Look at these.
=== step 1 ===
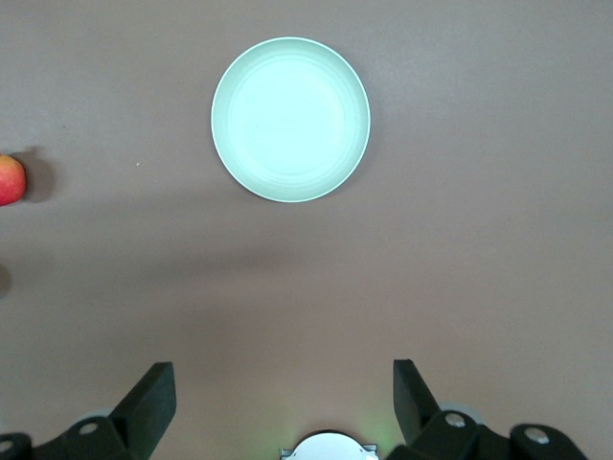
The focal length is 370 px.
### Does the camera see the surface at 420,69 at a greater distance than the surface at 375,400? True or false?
false

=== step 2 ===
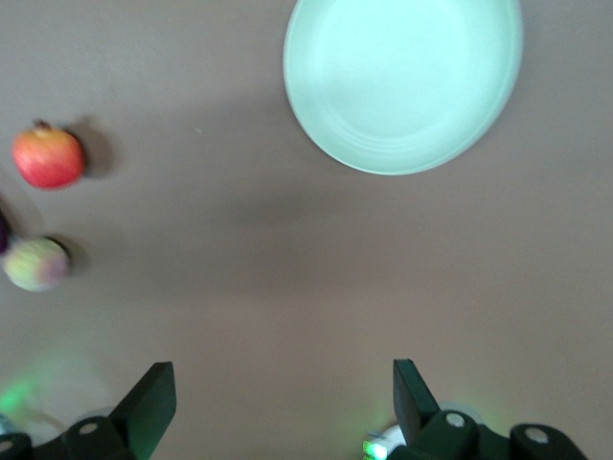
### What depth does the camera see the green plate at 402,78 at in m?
0.381

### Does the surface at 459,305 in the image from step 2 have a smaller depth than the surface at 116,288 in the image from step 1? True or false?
true

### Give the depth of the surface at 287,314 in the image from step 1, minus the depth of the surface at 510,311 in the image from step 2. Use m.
0.134

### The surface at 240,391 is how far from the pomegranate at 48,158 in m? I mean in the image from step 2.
0.467

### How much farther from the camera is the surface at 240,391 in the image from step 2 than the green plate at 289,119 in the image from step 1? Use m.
0.118

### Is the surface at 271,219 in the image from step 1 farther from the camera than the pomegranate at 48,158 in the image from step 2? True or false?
true

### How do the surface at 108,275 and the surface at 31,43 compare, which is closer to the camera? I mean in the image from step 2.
surface at 31,43

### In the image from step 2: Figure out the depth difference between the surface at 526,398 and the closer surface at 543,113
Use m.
0.167

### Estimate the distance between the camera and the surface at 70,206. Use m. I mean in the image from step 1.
0.578

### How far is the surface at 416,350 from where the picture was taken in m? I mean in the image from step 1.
0.632

